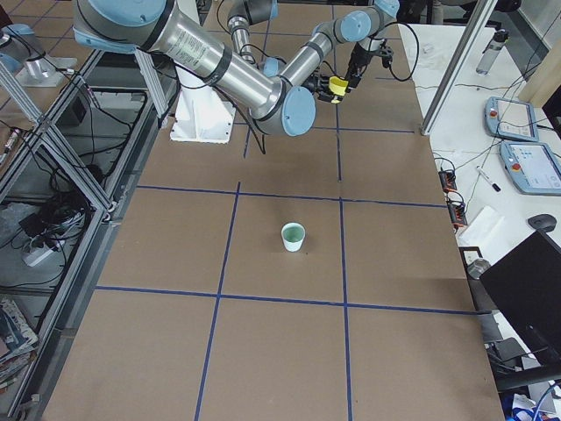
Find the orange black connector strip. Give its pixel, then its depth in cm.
(457, 210), 128.0 cm
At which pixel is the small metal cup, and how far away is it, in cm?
(476, 269), 107.8 cm
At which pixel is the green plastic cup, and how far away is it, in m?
(293, 233), 1.122 m
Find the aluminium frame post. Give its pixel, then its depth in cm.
(480, 14), 101.8 cm
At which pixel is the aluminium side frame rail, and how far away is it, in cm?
(57, 344), 172.5 cm
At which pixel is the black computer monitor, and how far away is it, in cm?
(527, 280), 82.0 cm
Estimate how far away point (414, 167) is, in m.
1.334
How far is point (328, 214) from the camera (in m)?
1.197
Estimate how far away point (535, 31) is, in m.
3.438
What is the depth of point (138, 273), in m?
1.064
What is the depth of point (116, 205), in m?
2.205
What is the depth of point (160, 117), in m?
1.436
